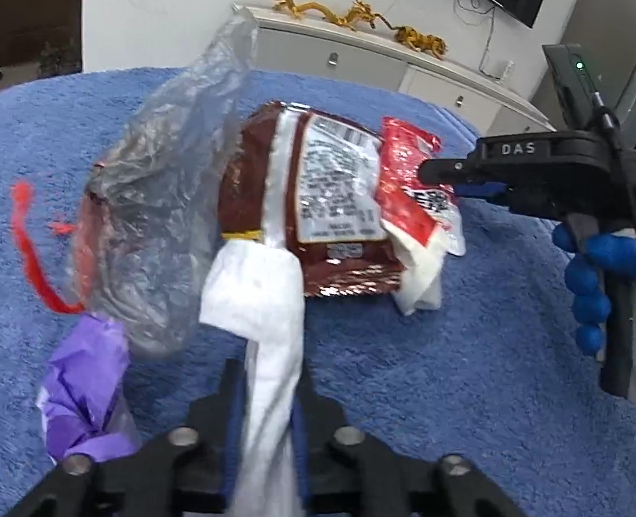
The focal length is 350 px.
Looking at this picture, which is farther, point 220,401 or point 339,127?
point 339,127

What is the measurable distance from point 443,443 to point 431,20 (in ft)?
5.70

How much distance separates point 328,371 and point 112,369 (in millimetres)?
90

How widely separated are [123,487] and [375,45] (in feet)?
4.45

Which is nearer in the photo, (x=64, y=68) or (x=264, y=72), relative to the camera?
(x=264, y=72)

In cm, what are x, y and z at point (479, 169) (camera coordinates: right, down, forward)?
(10.6, -5.7, 20.6)

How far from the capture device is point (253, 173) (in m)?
0.17

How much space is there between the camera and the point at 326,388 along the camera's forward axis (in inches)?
5.53

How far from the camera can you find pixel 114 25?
0.97 meters

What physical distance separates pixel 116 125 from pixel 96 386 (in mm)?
216

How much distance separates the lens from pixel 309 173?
0.16 m

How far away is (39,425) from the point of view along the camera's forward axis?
90mm

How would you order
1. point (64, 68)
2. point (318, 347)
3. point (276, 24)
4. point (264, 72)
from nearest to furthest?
point (318, 347) → point (264, 72) → point (276, 24) → point (64, 68)

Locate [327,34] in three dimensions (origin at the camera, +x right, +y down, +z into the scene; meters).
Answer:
(0.058, -0.760, 1.020)

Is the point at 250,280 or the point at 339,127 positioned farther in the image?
the point at 339,127

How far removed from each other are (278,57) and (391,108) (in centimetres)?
86.1

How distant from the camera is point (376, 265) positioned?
15.4 cm

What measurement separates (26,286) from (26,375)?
0.05 m

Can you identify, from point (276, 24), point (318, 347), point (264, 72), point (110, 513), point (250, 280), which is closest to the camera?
point (110, 513)

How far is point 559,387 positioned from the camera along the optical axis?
180 mm

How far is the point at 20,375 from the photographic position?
9.7 cm

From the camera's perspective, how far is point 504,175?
193mm

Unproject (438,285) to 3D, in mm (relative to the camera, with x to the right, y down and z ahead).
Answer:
(61, 13, 170)
